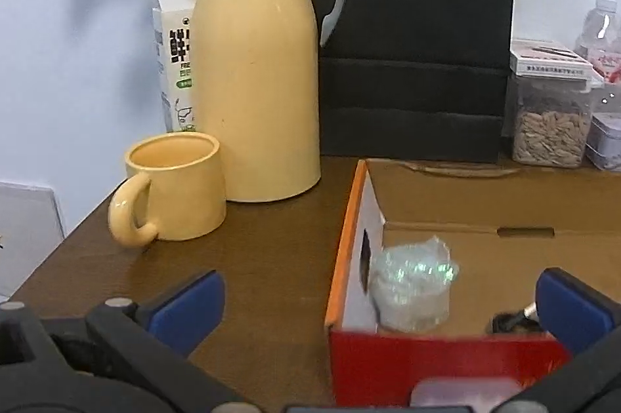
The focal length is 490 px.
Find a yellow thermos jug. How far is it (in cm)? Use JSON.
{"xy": [254, 32], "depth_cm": 44.8}
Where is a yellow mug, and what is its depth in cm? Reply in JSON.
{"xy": [171, 198], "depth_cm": 41.2}
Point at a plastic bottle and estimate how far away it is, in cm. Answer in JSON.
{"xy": [597, 38], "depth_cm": 66.0}
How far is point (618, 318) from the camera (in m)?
0.10
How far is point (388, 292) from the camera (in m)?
0.31
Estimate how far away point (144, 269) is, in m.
0.39
